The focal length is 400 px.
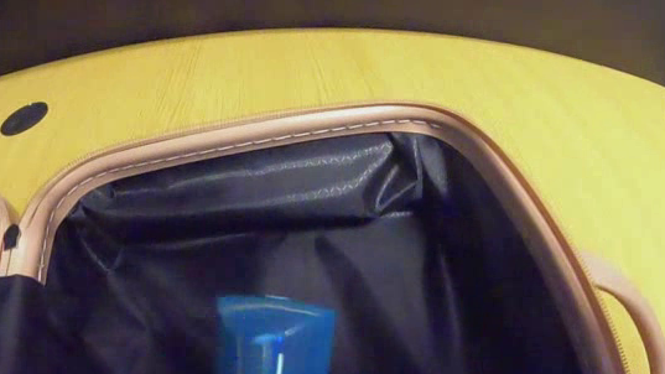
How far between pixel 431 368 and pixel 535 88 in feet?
1.230

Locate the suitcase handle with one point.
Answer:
(660, 356)

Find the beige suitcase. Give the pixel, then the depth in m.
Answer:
(247, 134), 0.189 m

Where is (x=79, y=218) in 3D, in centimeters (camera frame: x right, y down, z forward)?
(-12.4, 1.4, 17.1)

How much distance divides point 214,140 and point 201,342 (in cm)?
11.0

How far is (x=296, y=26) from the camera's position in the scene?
0.436 meters

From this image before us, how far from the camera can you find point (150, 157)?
0.179 meters

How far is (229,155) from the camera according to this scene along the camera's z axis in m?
0.193

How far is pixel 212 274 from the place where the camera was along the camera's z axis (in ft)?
0.643

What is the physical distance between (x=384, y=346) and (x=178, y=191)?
0.135 metres

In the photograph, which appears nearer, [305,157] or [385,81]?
[305,157]

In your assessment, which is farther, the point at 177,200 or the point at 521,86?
the point at 521,86

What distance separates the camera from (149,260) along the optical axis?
19.4 centimetres

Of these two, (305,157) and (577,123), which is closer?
(305,157)

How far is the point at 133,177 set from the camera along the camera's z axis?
18.2 cm

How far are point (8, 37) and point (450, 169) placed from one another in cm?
48.3

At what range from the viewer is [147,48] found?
0.404m

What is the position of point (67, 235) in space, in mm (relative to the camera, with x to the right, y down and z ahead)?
(-126, 22, 162)

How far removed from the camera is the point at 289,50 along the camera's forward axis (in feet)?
1.321

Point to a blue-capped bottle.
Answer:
(275, 357)
